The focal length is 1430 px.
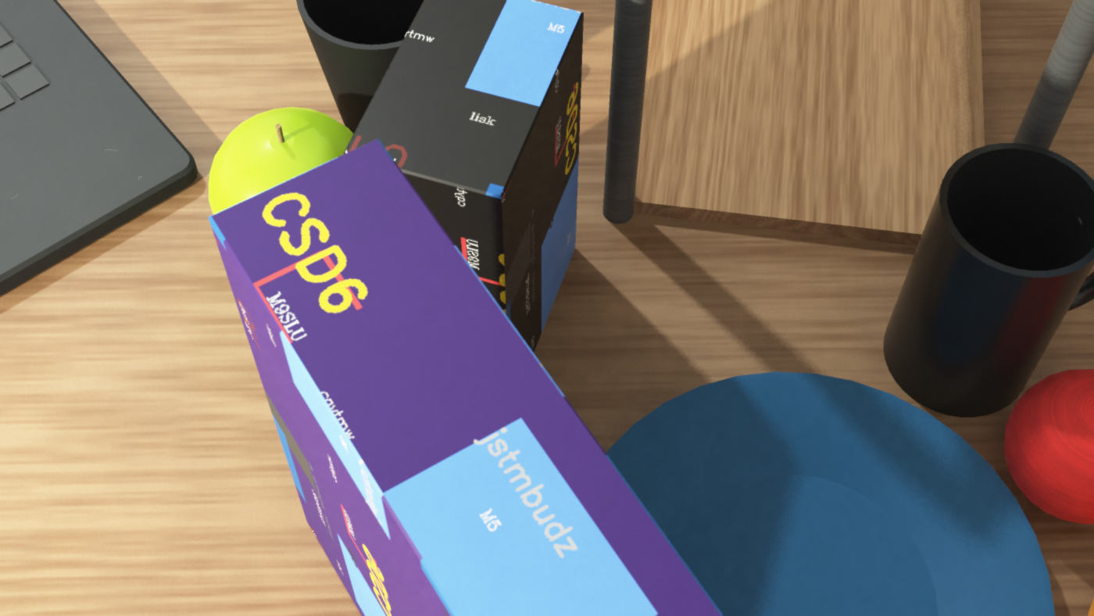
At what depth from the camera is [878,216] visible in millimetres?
677

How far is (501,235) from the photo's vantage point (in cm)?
51.7

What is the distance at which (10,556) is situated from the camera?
592mm

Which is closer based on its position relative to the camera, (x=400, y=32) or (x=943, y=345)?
(x=943, y=345)

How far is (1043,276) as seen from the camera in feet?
1.765

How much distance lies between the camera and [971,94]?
719 millimetres

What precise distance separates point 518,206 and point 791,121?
0.229 m

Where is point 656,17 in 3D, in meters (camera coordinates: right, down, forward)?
(0.057, -0.151, 0.747)

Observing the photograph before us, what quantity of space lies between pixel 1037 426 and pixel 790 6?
281 millimetres

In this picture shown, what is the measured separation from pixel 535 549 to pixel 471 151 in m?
0.188

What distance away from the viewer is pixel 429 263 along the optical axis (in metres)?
0.412

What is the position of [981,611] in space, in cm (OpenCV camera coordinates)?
(17.2, 12.0, 56.9)

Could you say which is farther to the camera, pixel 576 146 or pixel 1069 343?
pixel 1069 343

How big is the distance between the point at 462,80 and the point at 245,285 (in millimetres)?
146

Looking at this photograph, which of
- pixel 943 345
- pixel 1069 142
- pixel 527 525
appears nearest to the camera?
pixel 527 525

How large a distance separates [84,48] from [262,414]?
0.767 feet

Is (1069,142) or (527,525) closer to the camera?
(527,525)

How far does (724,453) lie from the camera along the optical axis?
23.95 inches

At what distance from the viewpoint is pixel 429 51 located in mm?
535

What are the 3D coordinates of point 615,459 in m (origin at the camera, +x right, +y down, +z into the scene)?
(0.028, 0.063, 0.596)

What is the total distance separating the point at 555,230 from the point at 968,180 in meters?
0.172

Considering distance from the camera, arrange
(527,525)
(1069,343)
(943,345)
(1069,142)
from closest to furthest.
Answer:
(527,525), (943,345), (1069,343), (1069,142)

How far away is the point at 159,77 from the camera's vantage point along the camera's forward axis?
735mm
